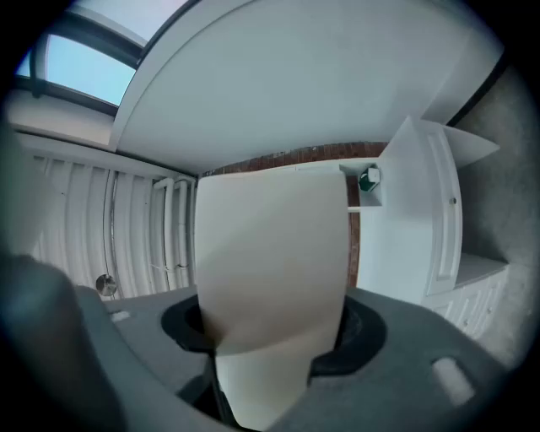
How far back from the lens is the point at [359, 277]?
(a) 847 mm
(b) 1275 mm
(a)
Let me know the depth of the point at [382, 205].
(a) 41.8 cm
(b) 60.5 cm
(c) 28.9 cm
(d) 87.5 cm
(b)
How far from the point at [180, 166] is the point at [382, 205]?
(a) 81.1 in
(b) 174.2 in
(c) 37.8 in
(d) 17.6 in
(a)
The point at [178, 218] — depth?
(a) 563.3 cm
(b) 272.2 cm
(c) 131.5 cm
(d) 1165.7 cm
(c)
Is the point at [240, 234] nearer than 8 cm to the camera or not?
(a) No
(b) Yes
(b)
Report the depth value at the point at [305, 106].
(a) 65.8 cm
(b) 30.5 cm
(a)
